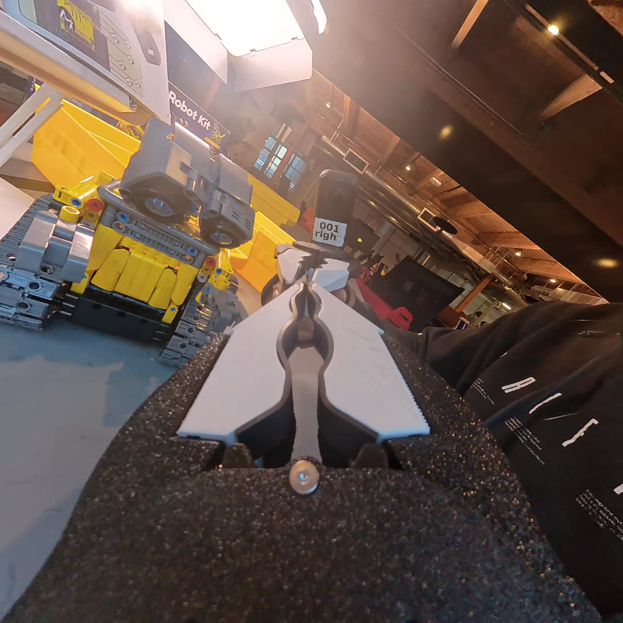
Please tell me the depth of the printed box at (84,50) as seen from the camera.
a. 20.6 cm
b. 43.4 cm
a
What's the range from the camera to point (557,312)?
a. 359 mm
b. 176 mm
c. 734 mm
a
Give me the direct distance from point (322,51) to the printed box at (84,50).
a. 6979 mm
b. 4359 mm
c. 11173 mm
b
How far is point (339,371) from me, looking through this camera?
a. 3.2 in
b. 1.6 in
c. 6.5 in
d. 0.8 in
a
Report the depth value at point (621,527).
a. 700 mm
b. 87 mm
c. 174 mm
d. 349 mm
c
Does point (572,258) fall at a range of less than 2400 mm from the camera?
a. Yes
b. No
b
